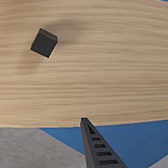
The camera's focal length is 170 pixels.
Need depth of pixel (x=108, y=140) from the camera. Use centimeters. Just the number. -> 49.0
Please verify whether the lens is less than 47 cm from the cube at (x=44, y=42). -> yes
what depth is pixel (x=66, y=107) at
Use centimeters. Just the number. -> 39.9
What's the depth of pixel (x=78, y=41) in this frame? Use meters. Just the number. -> 0.325
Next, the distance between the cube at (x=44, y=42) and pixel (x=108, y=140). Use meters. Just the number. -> 0.346
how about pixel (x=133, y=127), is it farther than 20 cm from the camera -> yes
